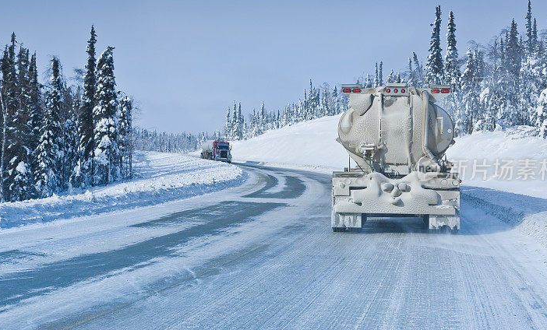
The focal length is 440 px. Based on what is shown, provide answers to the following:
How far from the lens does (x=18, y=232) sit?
8.72 metres

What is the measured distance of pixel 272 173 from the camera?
3990 centimetres

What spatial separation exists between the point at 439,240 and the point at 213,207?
7.22 metres

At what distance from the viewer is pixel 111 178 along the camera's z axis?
4369cm

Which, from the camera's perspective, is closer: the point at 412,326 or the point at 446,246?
the point at 412,326

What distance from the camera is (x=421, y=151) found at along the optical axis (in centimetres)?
949

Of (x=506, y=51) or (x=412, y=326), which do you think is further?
(x=506, y=51)

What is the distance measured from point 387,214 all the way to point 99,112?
37859 millimetres

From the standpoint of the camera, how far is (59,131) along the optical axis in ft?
132

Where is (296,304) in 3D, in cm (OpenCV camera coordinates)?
(24, 144, 456)

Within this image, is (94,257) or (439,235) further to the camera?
(439,235)

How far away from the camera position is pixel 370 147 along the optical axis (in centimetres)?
952

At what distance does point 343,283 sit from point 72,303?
301cm

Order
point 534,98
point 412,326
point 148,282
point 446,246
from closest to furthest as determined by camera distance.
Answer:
1. point 412,326
2. point 148,282
3. point 446,246
4. point 534,98

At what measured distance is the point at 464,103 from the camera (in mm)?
66353

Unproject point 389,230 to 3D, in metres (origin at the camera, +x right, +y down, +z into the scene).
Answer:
(2.54, 1.44, 9.64)

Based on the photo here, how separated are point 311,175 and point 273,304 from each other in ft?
103

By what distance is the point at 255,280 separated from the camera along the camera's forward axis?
17.9ft

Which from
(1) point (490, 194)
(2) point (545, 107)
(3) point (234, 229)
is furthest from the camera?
(2) point (545, 107)

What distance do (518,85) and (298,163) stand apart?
32667mm

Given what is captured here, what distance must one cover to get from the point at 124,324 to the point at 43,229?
6222mm

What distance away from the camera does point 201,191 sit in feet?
62.8

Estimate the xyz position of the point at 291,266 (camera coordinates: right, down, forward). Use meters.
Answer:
(0.25, 1.43, 6.23)
